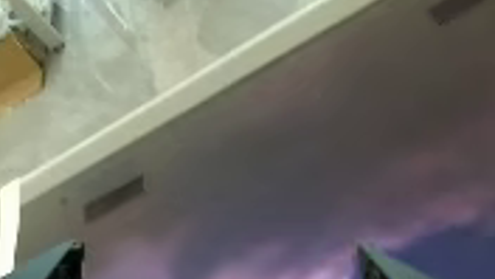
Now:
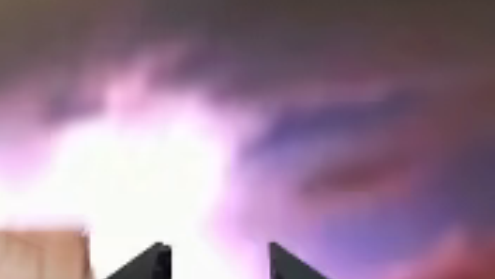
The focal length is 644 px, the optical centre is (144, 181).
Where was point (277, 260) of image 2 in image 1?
on the gripper
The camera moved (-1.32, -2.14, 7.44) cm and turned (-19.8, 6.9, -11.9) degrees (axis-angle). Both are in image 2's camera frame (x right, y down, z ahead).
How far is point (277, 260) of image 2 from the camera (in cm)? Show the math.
Same point in image 1: it moves with the camera, so can't triangulate
Depth by eye ≈ 15.5 cm
